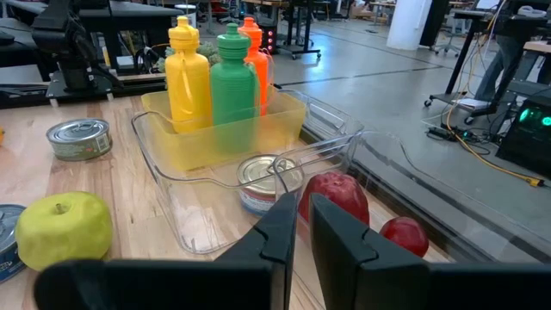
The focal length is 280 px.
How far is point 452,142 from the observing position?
250.3 centimetres

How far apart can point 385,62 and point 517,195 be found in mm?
3733

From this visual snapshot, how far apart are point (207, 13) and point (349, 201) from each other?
6280mm

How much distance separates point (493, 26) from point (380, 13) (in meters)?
5.043

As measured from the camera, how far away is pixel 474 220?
1.072ft

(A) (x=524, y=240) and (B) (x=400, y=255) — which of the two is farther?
(A) (x=524, y=240)

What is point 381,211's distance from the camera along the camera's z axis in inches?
14.73

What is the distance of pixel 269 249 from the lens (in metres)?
0.063

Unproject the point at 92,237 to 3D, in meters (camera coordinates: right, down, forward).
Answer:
(-0.169, 0.074, 0.256)

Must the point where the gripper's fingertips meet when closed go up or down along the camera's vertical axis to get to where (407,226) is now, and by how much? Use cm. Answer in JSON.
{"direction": "down", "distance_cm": 5.4}

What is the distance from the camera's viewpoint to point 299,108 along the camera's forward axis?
1.636ft

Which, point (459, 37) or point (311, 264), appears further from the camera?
point (459, 37)

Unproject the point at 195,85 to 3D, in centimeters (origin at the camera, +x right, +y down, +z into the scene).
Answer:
(-13.3, -11.7, 46.0)

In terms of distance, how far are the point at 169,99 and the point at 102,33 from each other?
68.6 centimetres

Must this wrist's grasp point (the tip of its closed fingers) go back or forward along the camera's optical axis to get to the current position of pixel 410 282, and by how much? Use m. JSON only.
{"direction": "back", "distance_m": 0.069}

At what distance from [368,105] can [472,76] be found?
1328mm

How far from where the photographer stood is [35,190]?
37.0 cm

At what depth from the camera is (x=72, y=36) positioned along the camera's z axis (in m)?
0.567

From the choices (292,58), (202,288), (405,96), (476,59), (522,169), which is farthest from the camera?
(292,58)

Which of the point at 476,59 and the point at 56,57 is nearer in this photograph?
the point at 56,57

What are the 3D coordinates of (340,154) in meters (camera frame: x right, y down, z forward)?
(0.076, -0.002, 0.327)

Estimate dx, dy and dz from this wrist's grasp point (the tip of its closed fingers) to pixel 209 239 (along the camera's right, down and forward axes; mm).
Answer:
(-86, 76, 210)

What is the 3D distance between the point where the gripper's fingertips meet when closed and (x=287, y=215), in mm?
28

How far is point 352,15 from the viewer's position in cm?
667.5

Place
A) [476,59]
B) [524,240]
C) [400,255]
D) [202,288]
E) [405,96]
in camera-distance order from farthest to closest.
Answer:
[405,96] > [476,59] > [524,240] > [400,255] > [202,288]

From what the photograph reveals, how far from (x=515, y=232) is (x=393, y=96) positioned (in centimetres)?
353.3

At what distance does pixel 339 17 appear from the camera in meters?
6.691
